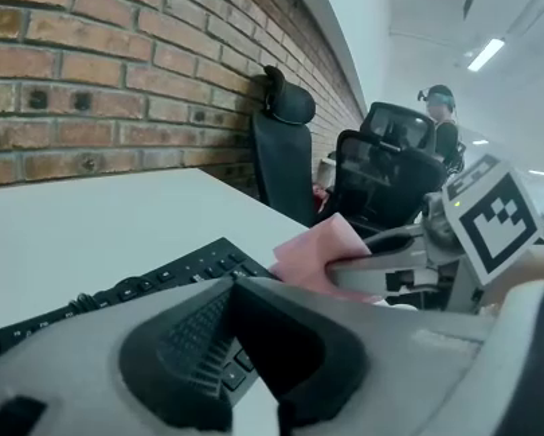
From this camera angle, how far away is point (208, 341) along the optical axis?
0.272ft

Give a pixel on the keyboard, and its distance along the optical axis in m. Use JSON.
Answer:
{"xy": [156, 276], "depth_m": 0.164}

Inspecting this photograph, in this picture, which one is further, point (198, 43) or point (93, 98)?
point (198, 43)

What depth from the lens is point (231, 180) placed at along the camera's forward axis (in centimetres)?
72.5

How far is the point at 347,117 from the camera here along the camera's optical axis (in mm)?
1973

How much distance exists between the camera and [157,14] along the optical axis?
231mm

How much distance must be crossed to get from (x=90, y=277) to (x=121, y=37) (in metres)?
0.398

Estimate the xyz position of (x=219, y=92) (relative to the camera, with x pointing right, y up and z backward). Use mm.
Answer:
(-135, 345, -476)

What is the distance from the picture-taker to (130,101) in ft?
0.959

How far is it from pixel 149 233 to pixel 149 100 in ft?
0.961

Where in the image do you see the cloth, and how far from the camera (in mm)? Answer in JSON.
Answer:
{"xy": [312, 249], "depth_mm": 228}

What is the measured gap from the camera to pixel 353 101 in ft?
6.464

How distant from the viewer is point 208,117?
1.608ft

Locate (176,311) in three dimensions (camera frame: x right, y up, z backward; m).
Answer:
(-0.035, -0.037, -0.071)

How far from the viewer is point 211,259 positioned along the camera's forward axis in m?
0.213

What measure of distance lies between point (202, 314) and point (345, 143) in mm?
1039

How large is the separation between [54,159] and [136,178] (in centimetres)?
16.8

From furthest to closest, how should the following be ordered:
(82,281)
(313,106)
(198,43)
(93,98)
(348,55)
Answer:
(348,55) → (313,106) → (198,43) → (93,98) → (82,281)

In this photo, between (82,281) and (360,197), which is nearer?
(82,281)
